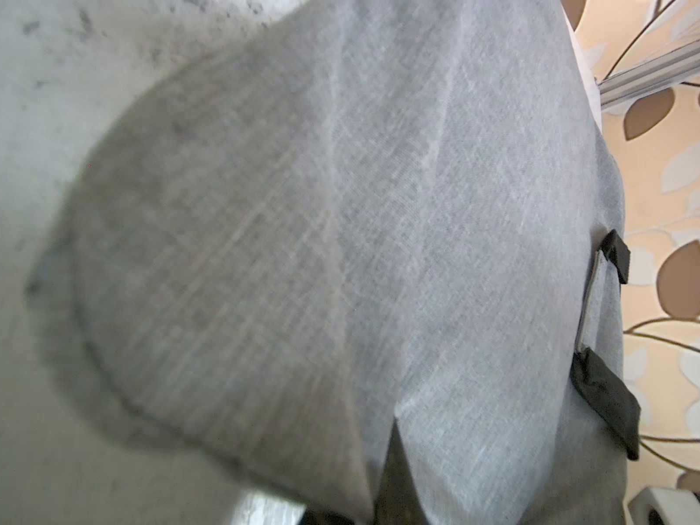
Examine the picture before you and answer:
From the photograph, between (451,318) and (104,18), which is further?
(451,318)

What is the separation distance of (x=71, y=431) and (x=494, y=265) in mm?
147

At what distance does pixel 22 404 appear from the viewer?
67 millimetres

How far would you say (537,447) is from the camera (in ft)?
0.461

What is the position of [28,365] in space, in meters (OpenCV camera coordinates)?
(-0.071, 0.021, 0.068)

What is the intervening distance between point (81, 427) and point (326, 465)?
2.31 inches

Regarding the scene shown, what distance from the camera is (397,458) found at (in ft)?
0.234

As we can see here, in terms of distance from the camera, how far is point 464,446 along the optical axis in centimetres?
11.7

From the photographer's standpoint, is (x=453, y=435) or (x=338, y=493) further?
(x=453, y=435)

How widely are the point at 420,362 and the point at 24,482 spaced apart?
0.104 metres

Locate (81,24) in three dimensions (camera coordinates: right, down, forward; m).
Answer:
(-0.068, -0.056, 0.077)

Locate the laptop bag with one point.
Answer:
(333,226)

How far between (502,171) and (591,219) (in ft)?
0.511

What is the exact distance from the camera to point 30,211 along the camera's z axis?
7.0 centimetres

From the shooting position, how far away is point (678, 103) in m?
0.446

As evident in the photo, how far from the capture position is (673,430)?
1.260 ft

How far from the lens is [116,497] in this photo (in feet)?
0.247

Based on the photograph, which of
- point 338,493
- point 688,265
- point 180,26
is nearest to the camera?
point 338,493
